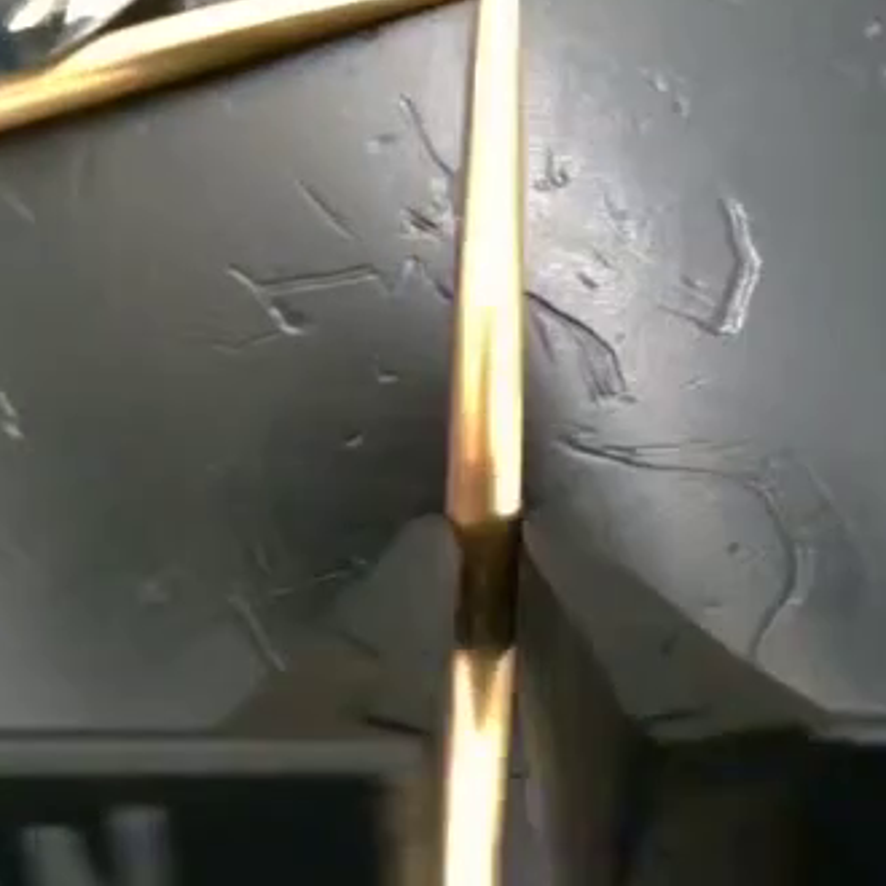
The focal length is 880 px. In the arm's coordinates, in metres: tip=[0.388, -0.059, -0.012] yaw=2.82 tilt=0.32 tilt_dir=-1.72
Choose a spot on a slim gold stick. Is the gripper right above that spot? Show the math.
Slim gold stick: pixel (479, 430)
Going straight down, the gripper lands at: (469, 555)
Offset right in the image ≈ 0.001 m
Offset up in the image ≈ 0.017 m
Image right, in the arm's axes = (cos(yaw), sin(yaw)) = (cos(2.82), sin(2.82)) = (-0.949, 0.316)
Image up, in the arm's axes = (-sin(yaw), cos(yaw)) = (-0.316, -0.949)
Move = offset right × image right + offset up × image up = 0.001 × (-0.949, 0.316) + 0.017 × (-0.316, -0.949) = (-0.006, -0.016) m
New position = tip + move = (0.388, -0.059) + (-0.006, -0.016) = (0.382, -0.075) m
Distance to move = √((-0.006)² + (-0.016)²) = 0.017 m
Lined up (within 0.02 m)? 0.017 < 0.02, so yes
